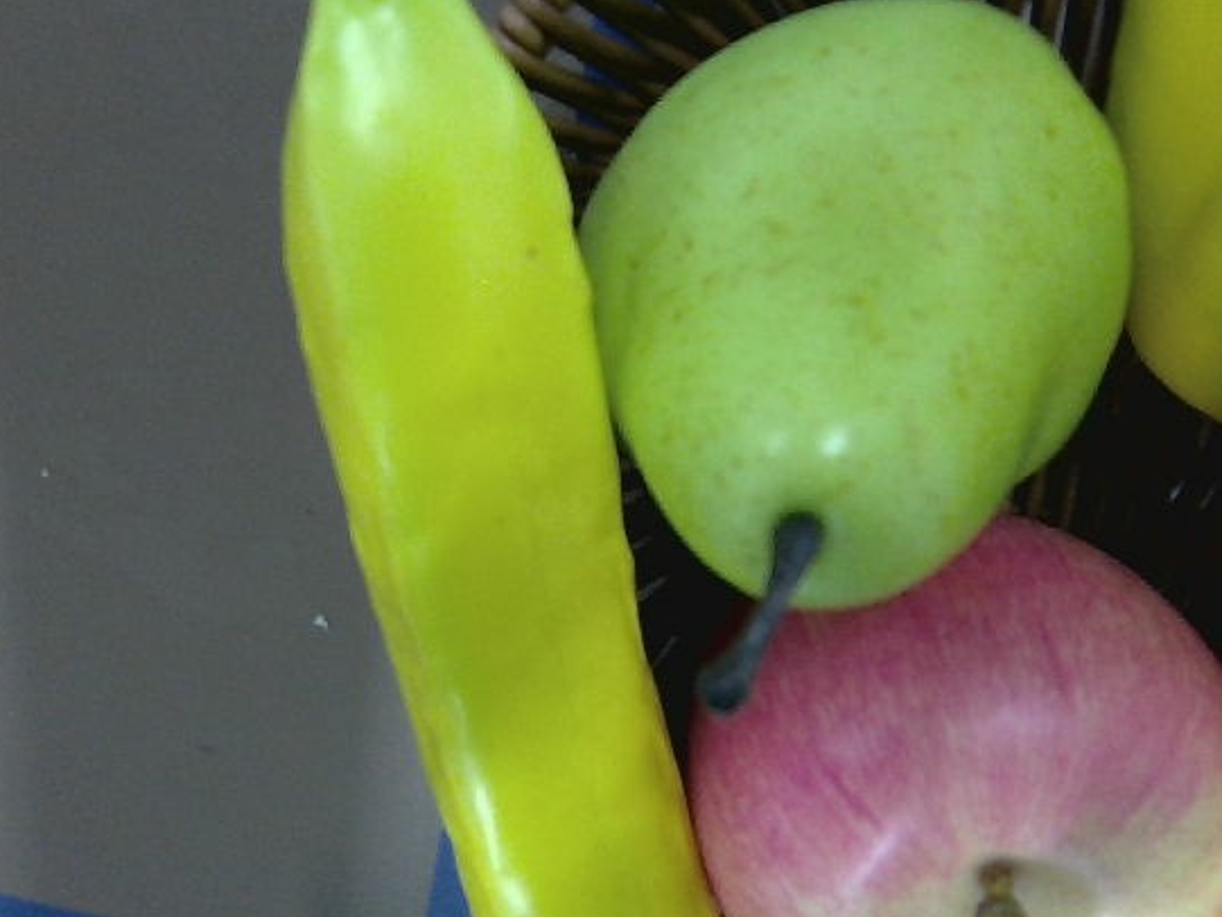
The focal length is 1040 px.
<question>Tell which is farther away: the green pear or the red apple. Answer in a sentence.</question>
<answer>Between the green pear and the red apple, the object deeper in the scene is the red apple.</answer>
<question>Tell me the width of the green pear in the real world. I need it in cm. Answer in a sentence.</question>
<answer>The physical width of the green pear comes out to 6.9 centimetres.</answer>
